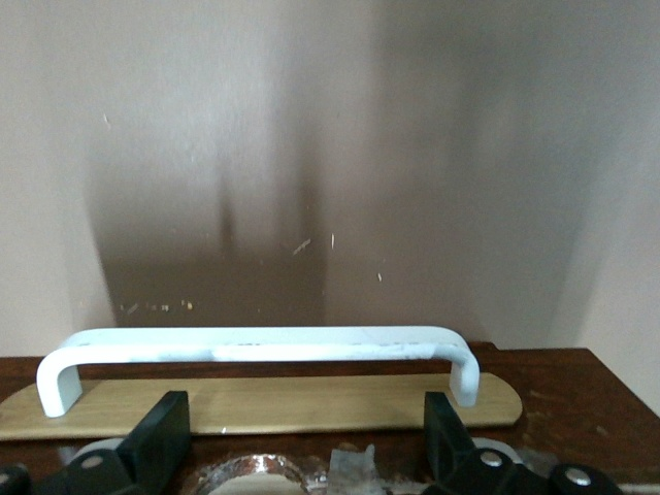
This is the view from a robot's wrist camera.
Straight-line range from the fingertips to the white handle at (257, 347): 3.2cm.
